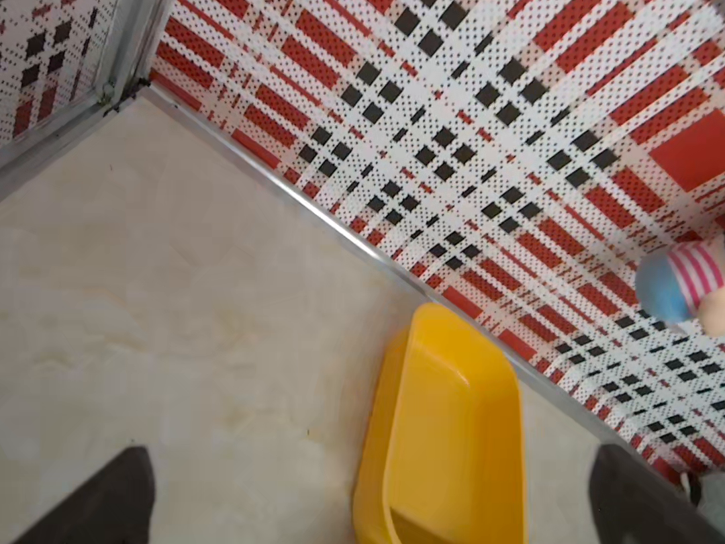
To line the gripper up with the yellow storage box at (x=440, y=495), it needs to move 0.074 m right.
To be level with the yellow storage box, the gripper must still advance 0.227 m.
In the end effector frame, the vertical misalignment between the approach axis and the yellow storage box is 0.361 m down.
